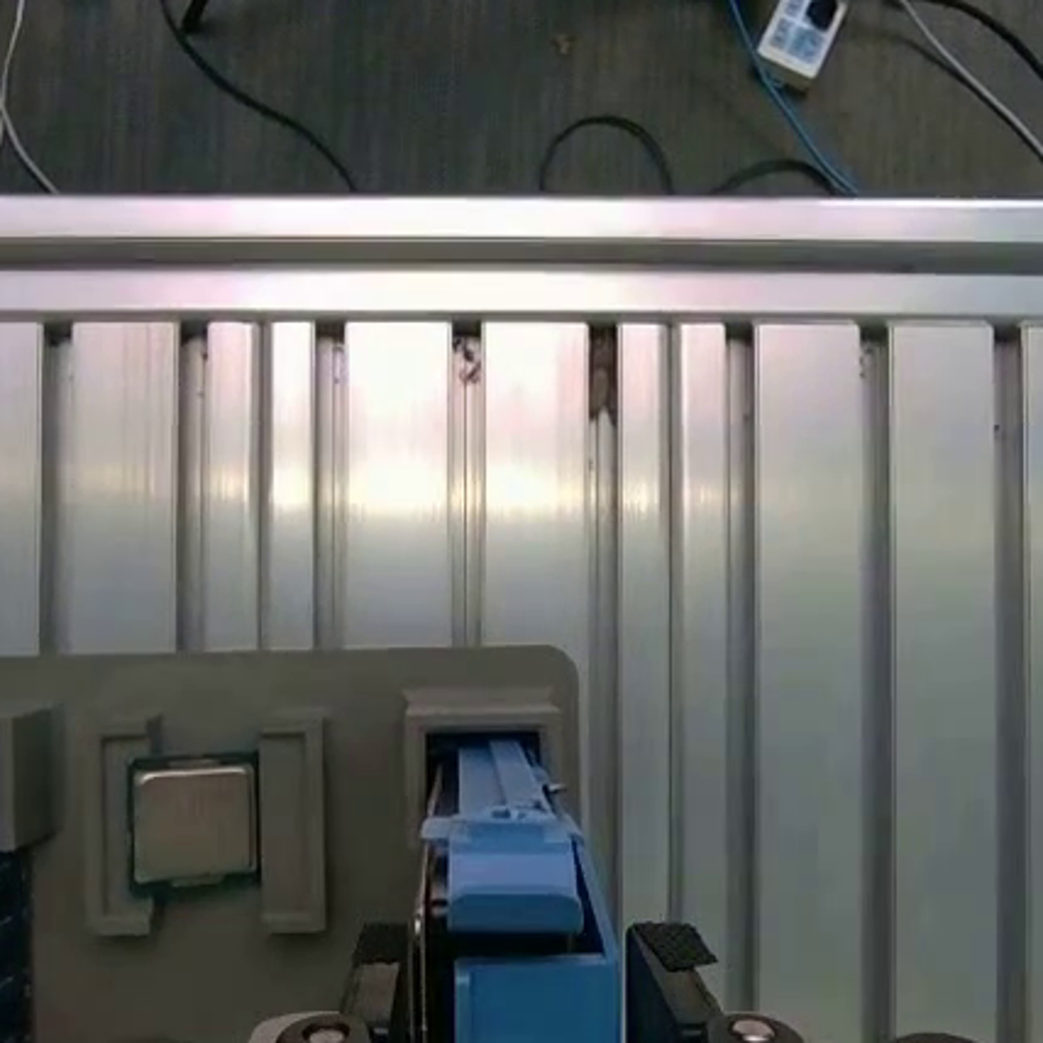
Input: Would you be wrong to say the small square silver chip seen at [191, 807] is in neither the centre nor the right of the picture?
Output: no
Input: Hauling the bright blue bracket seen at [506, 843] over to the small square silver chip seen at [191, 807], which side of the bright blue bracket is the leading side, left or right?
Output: left
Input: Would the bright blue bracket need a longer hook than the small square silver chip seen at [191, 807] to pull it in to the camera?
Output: no
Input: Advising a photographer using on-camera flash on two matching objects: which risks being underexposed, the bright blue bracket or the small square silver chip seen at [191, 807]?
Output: the small square silver chip
